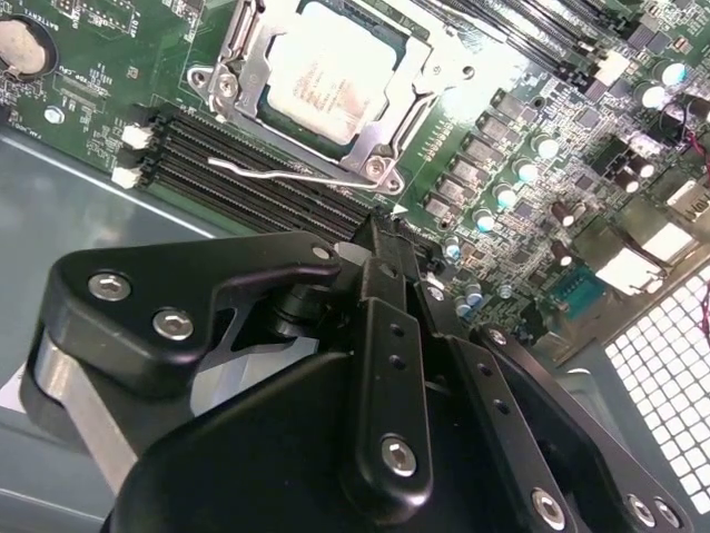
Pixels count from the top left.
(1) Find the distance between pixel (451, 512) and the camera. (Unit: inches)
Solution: 2.6 inches.
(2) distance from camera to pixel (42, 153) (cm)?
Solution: It's 19.7 centimeters away.
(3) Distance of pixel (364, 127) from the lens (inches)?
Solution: About 7.1 inches.
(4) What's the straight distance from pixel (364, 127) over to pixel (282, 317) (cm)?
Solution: Somewhere around 10.4 centimeters.
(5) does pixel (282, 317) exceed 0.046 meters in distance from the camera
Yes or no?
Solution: Yes
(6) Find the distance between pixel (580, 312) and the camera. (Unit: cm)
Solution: 22.2 centimeters.
